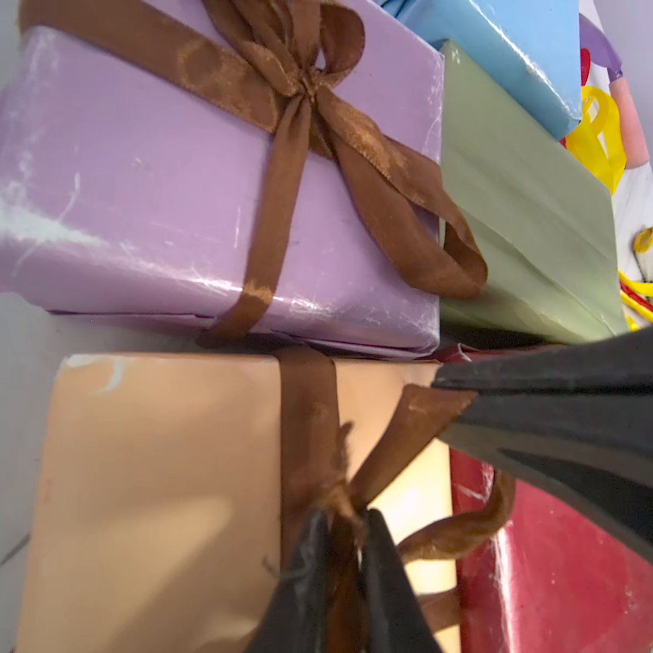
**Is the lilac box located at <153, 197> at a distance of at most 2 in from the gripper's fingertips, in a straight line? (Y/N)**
N.

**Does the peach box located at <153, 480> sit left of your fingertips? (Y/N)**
Y.

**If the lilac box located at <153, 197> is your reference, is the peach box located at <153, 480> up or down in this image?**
Down.

